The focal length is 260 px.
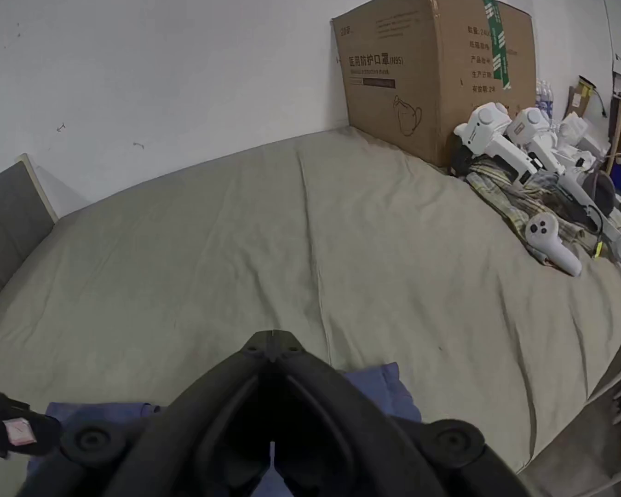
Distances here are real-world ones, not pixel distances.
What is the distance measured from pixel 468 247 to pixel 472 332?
0.166 meters

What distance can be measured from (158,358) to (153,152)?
37.24 inches

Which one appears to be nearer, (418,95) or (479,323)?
(479,323)

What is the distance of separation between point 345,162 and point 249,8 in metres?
0.747

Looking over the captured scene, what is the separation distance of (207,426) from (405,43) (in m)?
0.841

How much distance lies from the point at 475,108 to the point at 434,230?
0.446 metres

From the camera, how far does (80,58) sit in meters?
0.556

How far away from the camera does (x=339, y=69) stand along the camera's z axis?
959 millimetres

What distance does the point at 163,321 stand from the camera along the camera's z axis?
343 mm

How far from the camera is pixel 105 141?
800 millimetres

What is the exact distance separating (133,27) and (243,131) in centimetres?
65.8

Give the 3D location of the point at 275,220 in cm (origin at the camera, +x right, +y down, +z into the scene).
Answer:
(-7.2, -5.8, 53.0)

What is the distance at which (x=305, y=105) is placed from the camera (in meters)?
1.014

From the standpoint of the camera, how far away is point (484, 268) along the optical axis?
0.349 m

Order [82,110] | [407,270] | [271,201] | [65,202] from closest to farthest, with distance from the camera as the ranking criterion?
[407,270] → [271,201] → [82,110] → [65,202]

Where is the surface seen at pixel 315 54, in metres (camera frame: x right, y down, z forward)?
(0.049, -0.802, 0.893)

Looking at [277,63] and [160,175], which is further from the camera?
[160,175]

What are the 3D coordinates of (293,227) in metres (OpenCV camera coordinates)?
(-0.032, -0.040, 0.498)

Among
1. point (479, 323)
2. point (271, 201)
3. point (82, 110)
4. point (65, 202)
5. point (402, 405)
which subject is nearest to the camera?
point (402, 405)

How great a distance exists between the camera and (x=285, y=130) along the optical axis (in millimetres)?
1050

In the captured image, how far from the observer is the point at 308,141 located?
969 mm

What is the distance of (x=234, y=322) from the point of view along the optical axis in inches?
13.22

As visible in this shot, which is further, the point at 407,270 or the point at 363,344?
the point at 407,270
